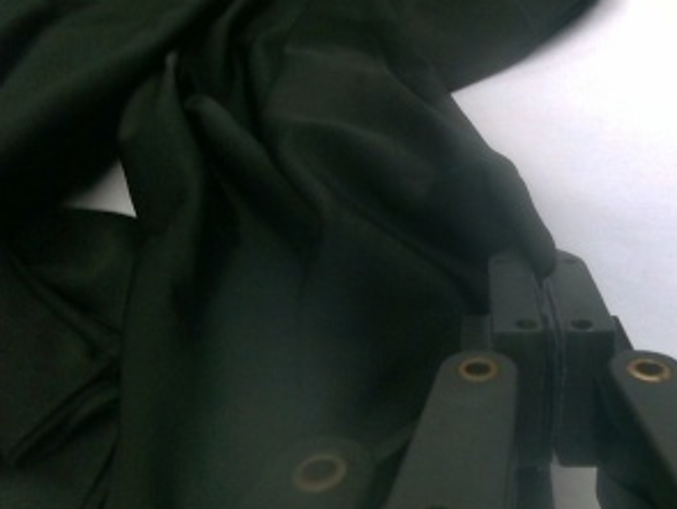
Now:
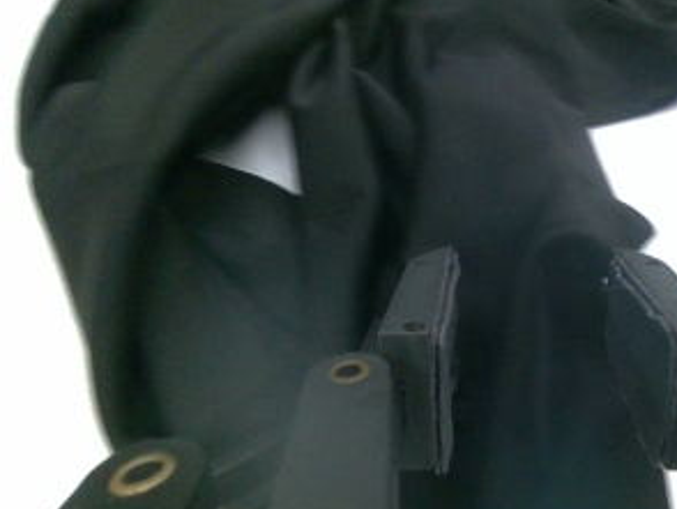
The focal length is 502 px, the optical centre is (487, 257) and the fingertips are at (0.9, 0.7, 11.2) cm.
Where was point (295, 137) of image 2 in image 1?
[123, 166]
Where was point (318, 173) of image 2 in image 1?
[147, 192]
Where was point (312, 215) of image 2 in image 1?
[151, 234]
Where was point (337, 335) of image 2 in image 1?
[157, 333]
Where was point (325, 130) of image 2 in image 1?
[149, 152]
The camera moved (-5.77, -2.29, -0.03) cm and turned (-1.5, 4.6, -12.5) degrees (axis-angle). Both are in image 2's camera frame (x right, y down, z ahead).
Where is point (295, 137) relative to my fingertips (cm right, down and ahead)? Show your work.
Match in image 1: (123, 166)
Lens distortion: small
Without the rotation = (123, 166) rotated by (1.5, -4.6, 12.5) degrees = (88, 59)
Parallax in x = 88 - 295 = -207 px
Pixels from centre = 88 - 487 = -399 px
Depth = (focal length * move right - pixels from centre * move ahead) / parallax = (502 * (-5.77) - (-399) * (-0.03)) / (-207) = (-2896.54 - 11.97) / (-207) = -2908.51 / (-207) = 14.1 cm
Right of the camera = (x - centre x) * depth / focal length = (295 - 487) * 14.1 / 502 = -5.4 cm
Down from the camera = (y - centre y) * depth / focal length = (137 - 257) * 14.1 / 502 = -3.4 cm
From the fingertips = (right, down, depth) - fingertips = (-5.4, -3.4, 14.1) - (0.9, 0.7, 11.2) = (-6.3, -4.1, 2.9) cm
Would closing now pinch that exact spot? no
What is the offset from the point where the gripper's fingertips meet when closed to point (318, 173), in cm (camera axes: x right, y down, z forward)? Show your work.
Match in image 1: (147, 192)
Lens distortion: small
Without the rotation = (147, 192) rotated by (1.5, -4.6, 12.5) degrees = (108, 93)
Parallax in x = 108 - 318 = -210 px
Pixels from centre = 108 - 487 = -379 px
Depth = (focal length * move right - pixels from centre * move ahead) / parallax = (502 * (-5.77) - (-379) * (-0.03)) / (-210) = (-2896.54 - 11.37) / (-210) = -2907.91 / (-210) = 13.8 cm
Right of the camera = (x - centre x) * depth / focal length = (318 - 487) * 13.8 / 502 = -4.6 cm
Down from the camera = (y - centre y) * depth / focal length = (173 - 257) * 13.8 / 502 = -2.3 cm
From the fingertips = (right, down, depth) - fingertips = (-4.6, -2.3, 13.8) - (0.9, 0.7, 11.2) = (-5.5, -3.0, 2.6) cm
Would closing now pinch that exact spot? no
